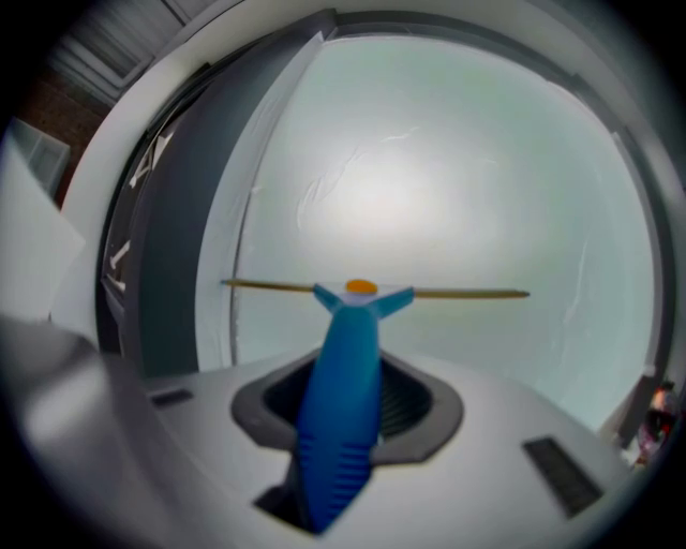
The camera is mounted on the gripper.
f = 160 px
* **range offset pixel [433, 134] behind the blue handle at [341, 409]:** 11.2 cm
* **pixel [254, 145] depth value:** 19.4 cm
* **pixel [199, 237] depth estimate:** 13.8 cm
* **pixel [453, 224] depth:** 15.6 cm
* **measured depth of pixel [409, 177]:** 17.0 cm
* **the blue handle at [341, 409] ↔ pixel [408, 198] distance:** 19.4 cm
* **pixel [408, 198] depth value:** 16.8 cm
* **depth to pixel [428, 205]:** 16.3 cm
